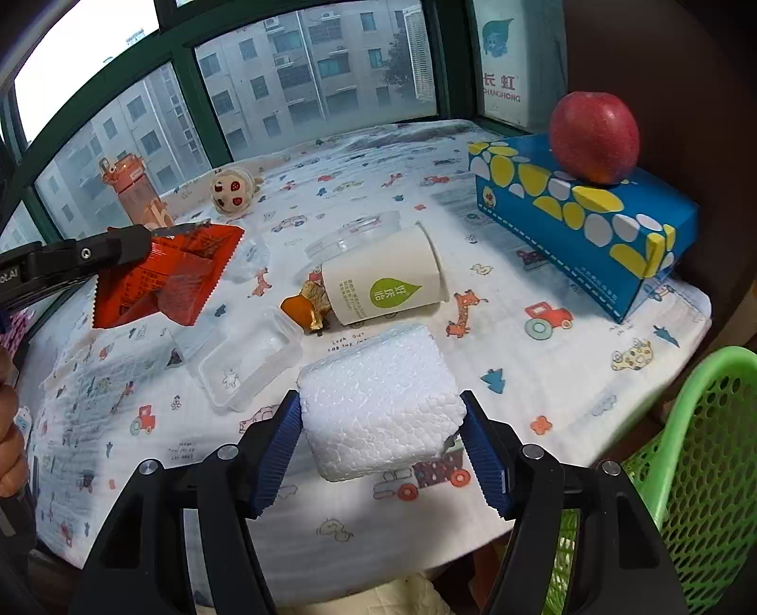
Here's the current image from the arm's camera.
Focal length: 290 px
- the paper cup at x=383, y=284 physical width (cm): 5.2
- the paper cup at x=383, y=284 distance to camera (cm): 19.7
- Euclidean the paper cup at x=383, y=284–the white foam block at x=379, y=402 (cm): 10.7
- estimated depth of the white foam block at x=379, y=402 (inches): 4.1
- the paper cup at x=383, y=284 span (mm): 79
